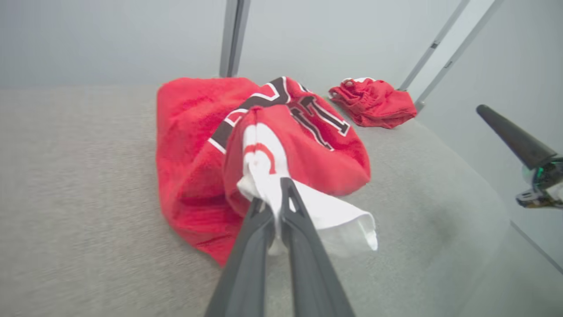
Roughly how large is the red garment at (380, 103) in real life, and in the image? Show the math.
Real span ≈ 16.5 cm
Endpoints: (331, 99), (414, 106)
Span in the image = sqrt((414 - 331)^2 + (106 - 99)^2) = 83 px
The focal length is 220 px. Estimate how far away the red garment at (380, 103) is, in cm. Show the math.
Depth = focal length * real span / span in the image = 220 * 16.5 / 83 = 43.7 cm
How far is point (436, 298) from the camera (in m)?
0.24
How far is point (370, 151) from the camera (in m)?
0.37
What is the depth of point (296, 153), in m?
0.13
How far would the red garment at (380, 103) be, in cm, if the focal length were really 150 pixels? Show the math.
Depth = focal length * real span / span in the image = 150 * 16.5 / 83 = 29.8 cm
